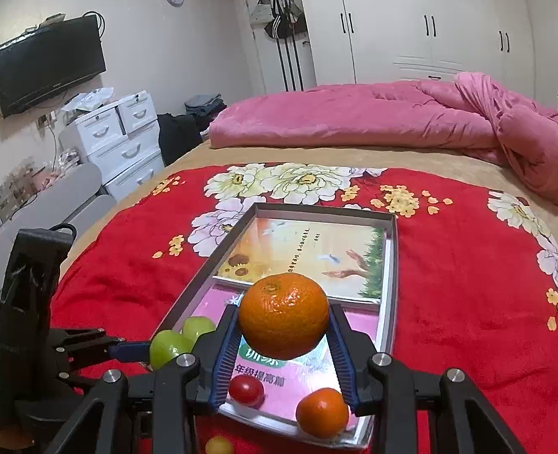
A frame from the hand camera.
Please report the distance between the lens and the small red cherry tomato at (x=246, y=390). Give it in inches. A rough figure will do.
roughly 7 inches
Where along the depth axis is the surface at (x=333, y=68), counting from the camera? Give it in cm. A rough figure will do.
roughly 217 centimetres
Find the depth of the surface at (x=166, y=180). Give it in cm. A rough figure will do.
roughly 66 centimetres
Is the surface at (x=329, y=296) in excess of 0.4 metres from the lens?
no
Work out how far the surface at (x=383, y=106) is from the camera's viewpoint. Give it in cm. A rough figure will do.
roughly 64 centimetres
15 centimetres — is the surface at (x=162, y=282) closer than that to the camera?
no
